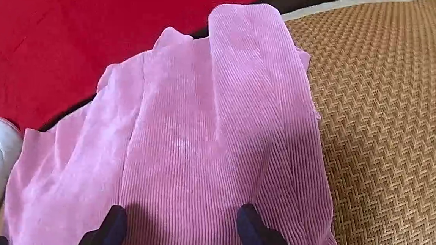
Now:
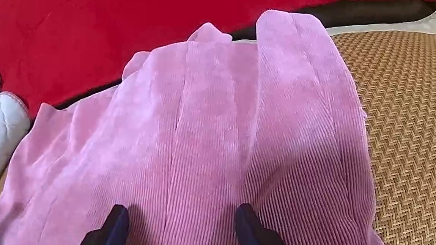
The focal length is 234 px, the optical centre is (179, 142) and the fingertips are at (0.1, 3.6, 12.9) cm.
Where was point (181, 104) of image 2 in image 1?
[140, 119]
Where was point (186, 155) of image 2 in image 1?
[141, 168]
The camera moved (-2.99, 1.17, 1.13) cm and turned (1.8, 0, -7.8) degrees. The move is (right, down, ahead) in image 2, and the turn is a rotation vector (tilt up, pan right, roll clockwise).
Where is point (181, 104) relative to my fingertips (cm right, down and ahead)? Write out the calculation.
Same point in image 1: (140, 119)
Lens distortion: small
With the camera's turn undone = (140, 119) rotated by (-1.8, 0, 7.8) degrees = (143, 121)
Parallax in x = 143 - 181 = -38 px
Pixels from centre = 143 - 179 = -36 px
Depth = (focal length · move right - pixels from centre · move ahead) / parallax = (234 · (-2.99) - (-36) · 1.13) / (-38) = (-699.66 - (-40.68)) / (-38) = -658.98 / (-38) = 17.3 cm
Right of the camera = (x - centre x) · depth / focal length = (181 - 179) · 17.3 / 234 = 0.1 cm
Down from the camera = (y - centre y) · depth / focal length = (104 - 142) · 17.3 / 234 = -2.8 cm
Offset = (right, down, depth) - fingertips = (0.1, -2.8, 17.3) - (0.1, 3.6, 12.9) = (0.0, -6.4, 4.4) cm
If I closed now, would that point be between the fingertips? no
